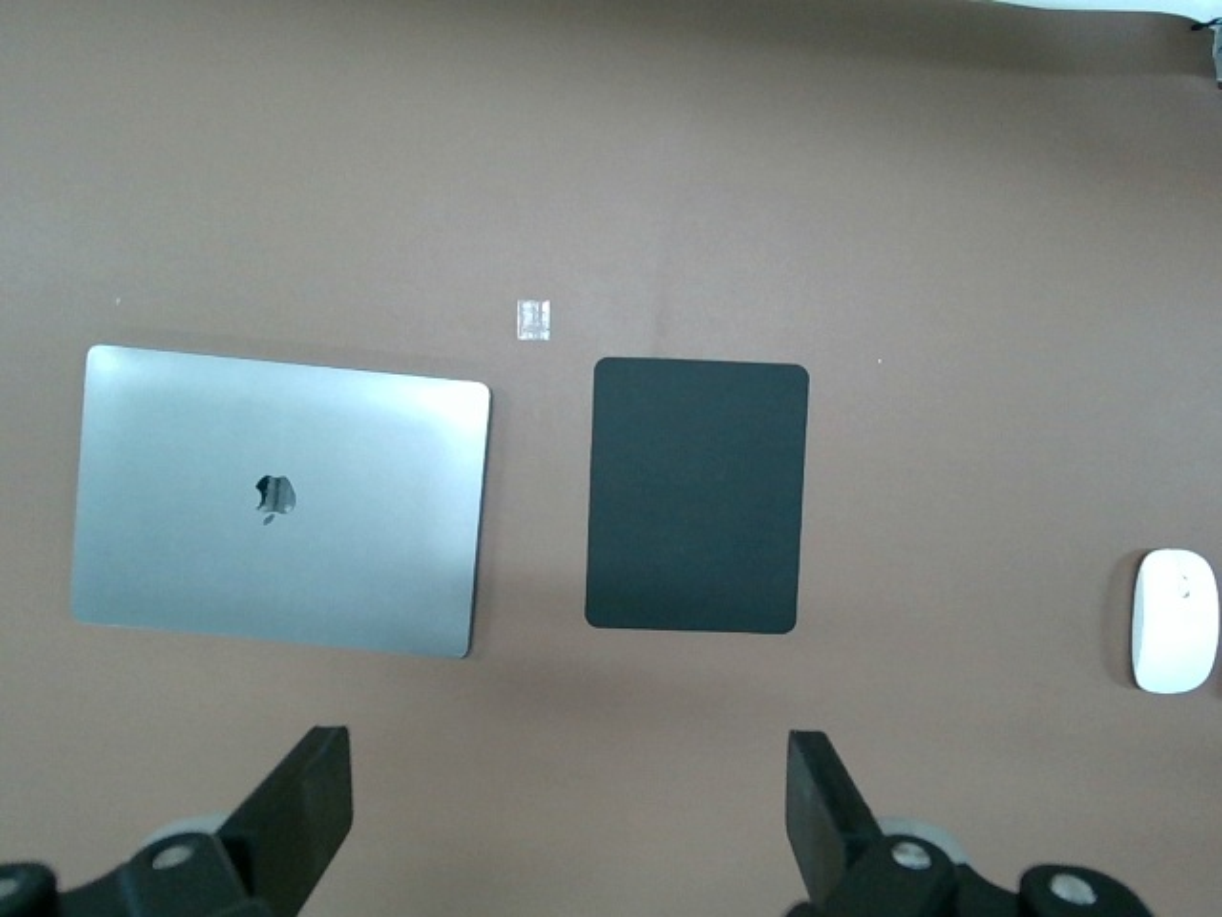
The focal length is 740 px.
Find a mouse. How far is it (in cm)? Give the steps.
Pixel: (1177, 587)
Edge pixels: (1176, 549), (1176, 692)
Size in pixels = 692 − 549 = 143 px
Real size ≈ 11.1 cm
Depth = focal length × real size / size in pixels = 740 × 11.1 / 143 = 57.4 cm
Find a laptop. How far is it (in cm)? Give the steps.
Pixel: (270, 501)
Edge pixels: (78, 482), (477, 521)
Size in pixels = √((477 − 78)² + (521 − 482)²) = 401 px
Real size ≈ 30.4 cm
Depth = focal length × real size / size in pixels = 740 × 30.4 / 401 = 56.1 cm
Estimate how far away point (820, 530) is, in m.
0.570
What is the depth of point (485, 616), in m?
0.570
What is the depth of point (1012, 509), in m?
0.571
